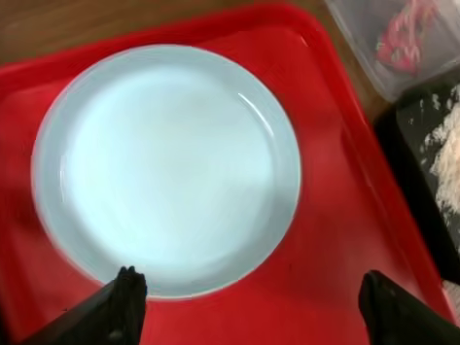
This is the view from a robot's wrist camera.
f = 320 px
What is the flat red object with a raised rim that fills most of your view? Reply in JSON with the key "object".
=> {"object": "tray"}
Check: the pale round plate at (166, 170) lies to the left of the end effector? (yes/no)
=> yes
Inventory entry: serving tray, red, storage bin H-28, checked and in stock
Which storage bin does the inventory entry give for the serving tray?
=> Bin H-28
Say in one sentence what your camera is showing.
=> An empty pale blue-green plate sits on a red tray, with a clear container and a black one partly in view at the upper right.
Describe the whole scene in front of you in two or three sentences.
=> A round, pale blue-green plate with nothing on it rests on a red tray, which lies on a brown surface. To the right of the tray are a clear container with something pink and white in it and a black container holding a pale, crumbly substance. Two dark gripper fingers reach in from the bottom of the view.
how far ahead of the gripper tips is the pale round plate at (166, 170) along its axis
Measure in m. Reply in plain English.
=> 0.145 m more.
